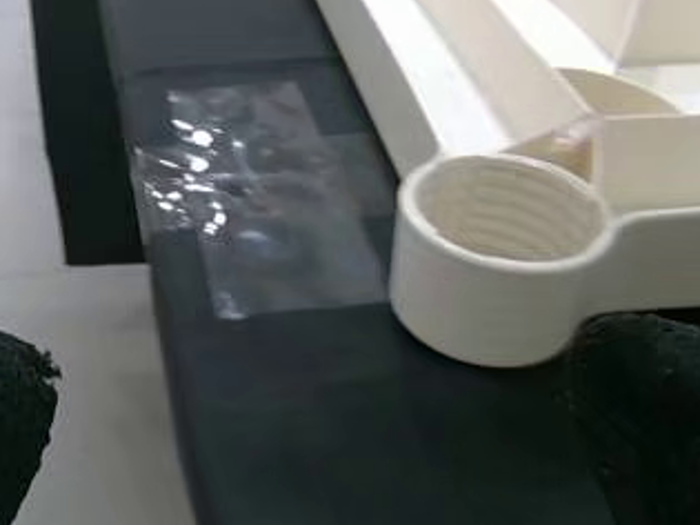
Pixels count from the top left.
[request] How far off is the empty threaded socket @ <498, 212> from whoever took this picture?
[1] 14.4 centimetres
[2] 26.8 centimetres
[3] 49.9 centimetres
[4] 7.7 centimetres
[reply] 2
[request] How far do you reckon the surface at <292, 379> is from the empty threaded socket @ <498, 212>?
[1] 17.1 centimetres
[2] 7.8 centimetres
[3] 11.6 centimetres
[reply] 2
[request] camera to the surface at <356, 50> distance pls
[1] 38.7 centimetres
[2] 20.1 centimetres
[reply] 1
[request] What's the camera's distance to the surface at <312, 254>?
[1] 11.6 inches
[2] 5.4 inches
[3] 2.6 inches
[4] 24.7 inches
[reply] 1
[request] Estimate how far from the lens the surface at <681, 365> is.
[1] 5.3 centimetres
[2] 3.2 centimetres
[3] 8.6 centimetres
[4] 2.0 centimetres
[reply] 3
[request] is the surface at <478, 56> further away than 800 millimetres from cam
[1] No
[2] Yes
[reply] 1
